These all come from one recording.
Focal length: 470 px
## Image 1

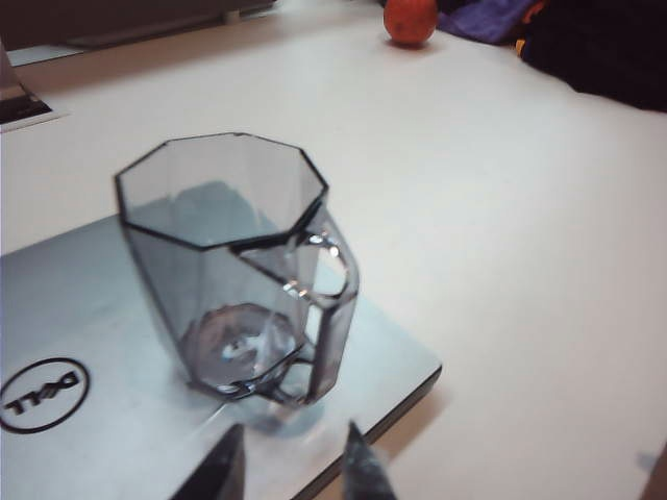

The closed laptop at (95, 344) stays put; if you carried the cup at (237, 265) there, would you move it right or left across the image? left
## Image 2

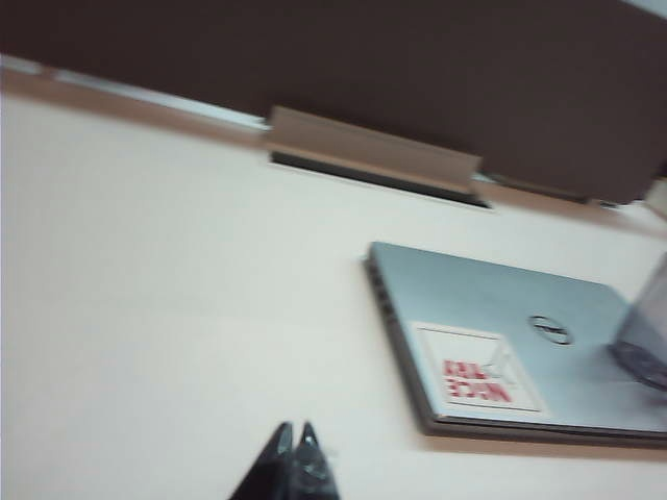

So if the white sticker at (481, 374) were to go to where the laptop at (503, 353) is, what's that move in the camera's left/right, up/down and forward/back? 0.029 m to the right; 0.008 m up; 0.034 m forward
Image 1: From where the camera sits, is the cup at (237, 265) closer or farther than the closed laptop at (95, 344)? closer
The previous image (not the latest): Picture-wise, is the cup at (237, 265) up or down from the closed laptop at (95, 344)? up
